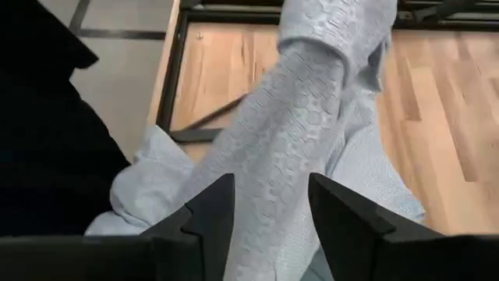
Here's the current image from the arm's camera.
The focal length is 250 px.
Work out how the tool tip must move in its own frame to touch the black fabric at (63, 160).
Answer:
Left: 26.5 centimeters; down: 8.2 centimeters; forward: 21.1 centimeters.
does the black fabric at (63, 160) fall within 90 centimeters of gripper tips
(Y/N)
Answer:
Y.
